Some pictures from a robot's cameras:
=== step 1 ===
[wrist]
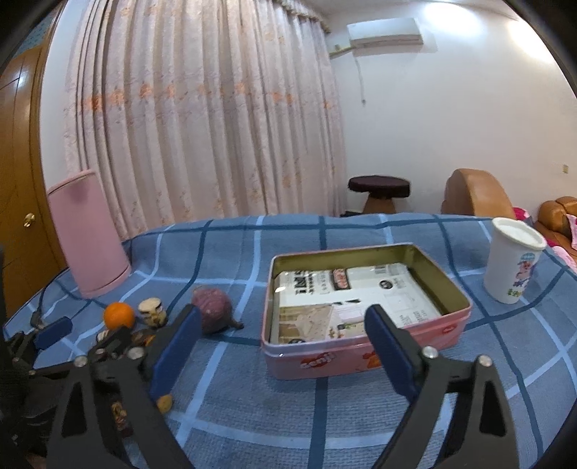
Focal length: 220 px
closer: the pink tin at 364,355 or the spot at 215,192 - the pink tin at 364,355
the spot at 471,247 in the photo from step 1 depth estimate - 10 in
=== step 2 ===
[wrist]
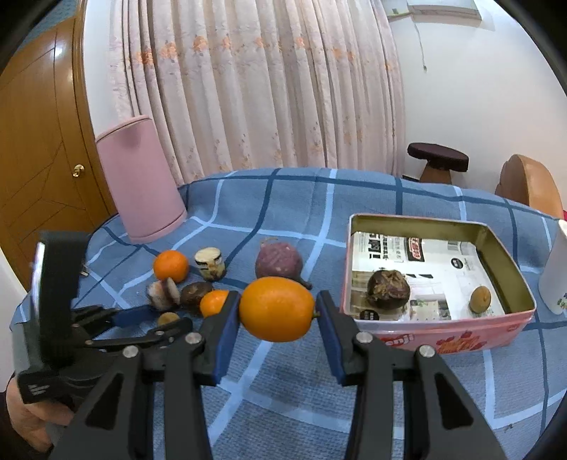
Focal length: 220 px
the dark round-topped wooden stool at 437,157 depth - 53 in
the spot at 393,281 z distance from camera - 7 in
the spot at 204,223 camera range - 15 in
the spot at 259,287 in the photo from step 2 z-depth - 4 in
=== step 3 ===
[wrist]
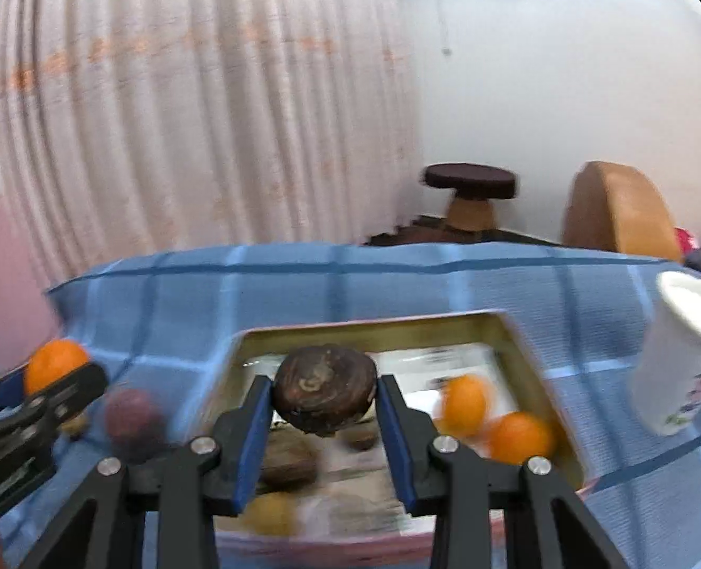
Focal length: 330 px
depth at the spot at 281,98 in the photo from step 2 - 42 in
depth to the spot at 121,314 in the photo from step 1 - 9 in
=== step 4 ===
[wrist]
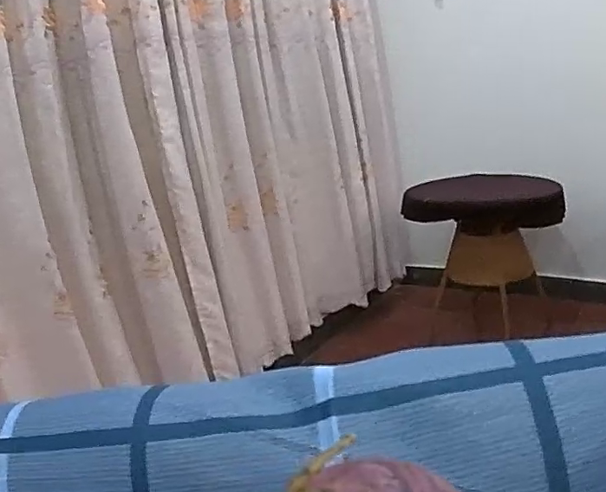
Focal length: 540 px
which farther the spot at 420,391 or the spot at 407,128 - the spot at 407,128
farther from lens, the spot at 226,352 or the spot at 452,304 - the spot at 452,304
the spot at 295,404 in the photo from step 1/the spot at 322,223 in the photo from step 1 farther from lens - the spot at 322,223 in the photo from step 1
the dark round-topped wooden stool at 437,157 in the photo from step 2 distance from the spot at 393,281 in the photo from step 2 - 73 in
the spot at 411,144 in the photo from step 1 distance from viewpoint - 73 in
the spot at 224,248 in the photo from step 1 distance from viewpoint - 14 in
